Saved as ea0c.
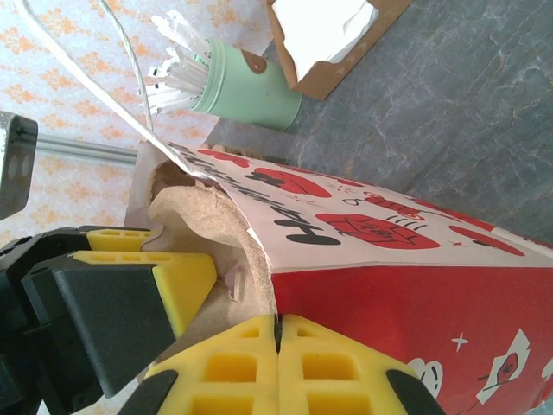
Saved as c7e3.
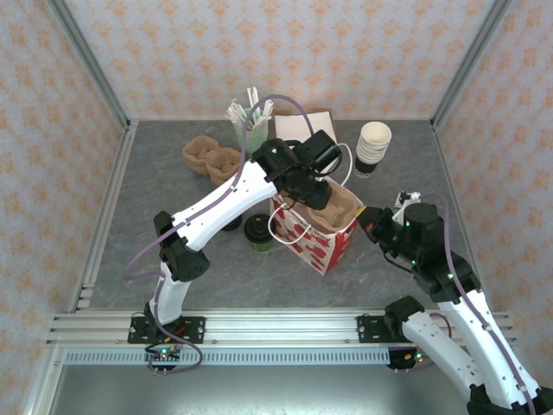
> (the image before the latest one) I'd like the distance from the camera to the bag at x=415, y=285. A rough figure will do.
around 12 cm
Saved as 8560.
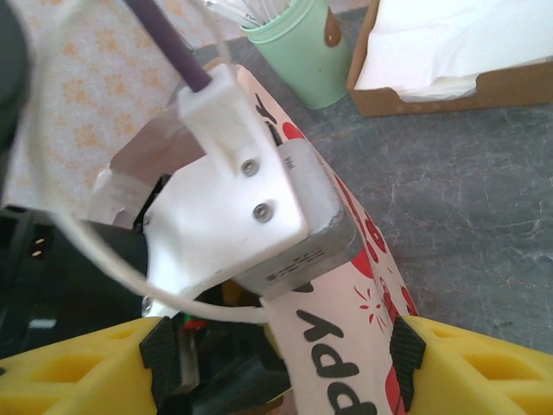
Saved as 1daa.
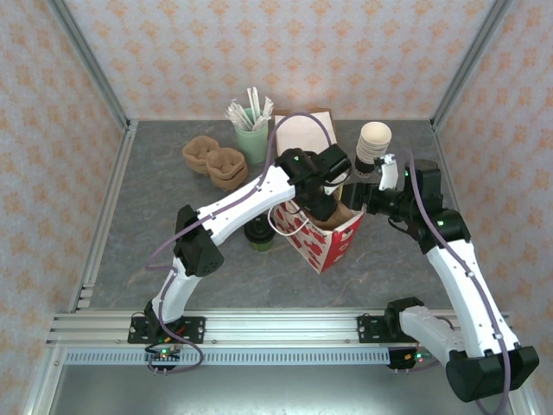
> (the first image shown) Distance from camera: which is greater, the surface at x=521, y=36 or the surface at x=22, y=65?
the surface at x=22, y=65
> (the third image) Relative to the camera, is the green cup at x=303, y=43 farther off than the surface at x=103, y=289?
yes
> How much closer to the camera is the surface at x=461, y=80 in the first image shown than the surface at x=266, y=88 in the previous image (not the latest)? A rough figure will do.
29 cm
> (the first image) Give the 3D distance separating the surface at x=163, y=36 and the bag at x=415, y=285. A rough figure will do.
around 68 cm
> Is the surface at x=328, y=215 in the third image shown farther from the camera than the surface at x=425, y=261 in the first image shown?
no
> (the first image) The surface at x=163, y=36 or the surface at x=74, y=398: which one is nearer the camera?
the surface at x=74, y=398
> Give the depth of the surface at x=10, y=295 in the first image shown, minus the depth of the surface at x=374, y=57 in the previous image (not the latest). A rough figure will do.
-30 cm
